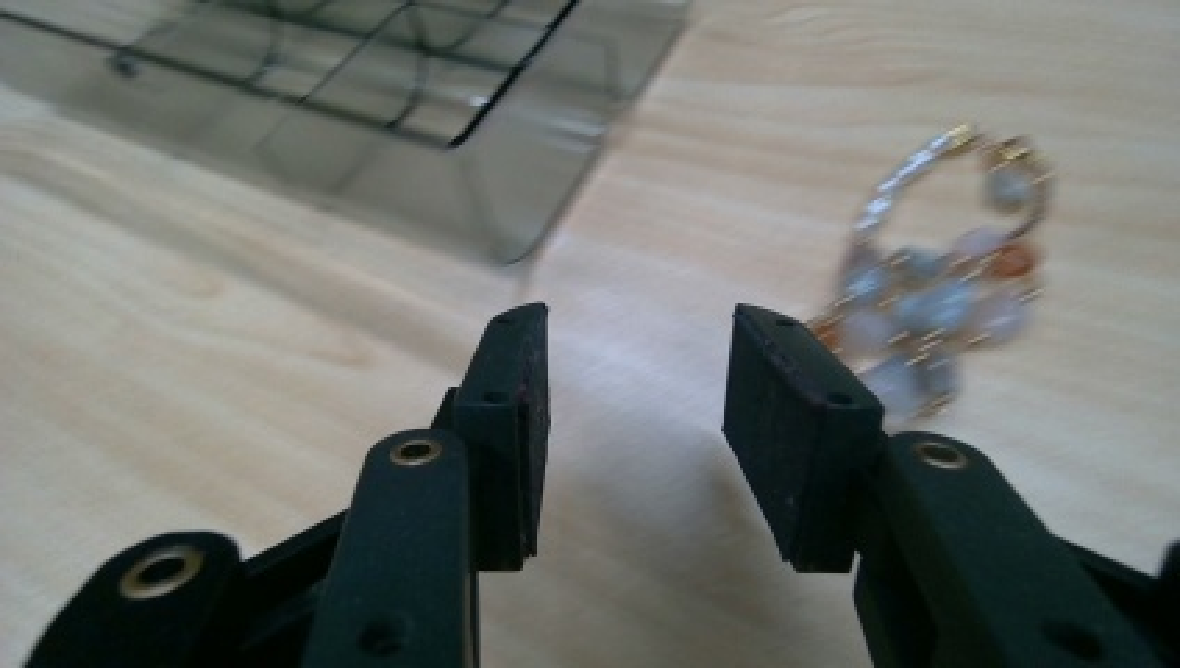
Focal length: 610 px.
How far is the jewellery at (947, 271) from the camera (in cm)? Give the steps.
Actual size: about 4.4 cm
Endpoints: (872, 199), (1014, 336)
Size in pixels = sqrt((1014 - 872)^2 + (336 - 199)^2) = 197 px
Depth = focal length * actual size / size in pixels = 610 * 4.4 / 197 = 13.6 cm
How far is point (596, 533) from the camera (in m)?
0.112
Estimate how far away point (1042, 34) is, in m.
0.172
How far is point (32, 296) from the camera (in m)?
0.158
